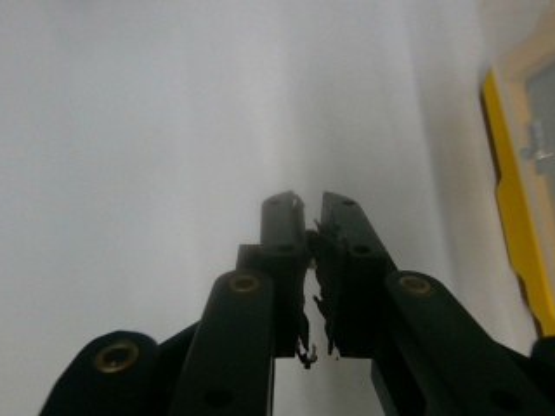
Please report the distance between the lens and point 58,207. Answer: 206 mm
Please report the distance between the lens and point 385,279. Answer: 75 mm
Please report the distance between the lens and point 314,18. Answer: 243 mm
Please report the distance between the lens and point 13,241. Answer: 200 mm
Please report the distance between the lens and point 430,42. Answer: 252 mm
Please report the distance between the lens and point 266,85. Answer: 233 mm
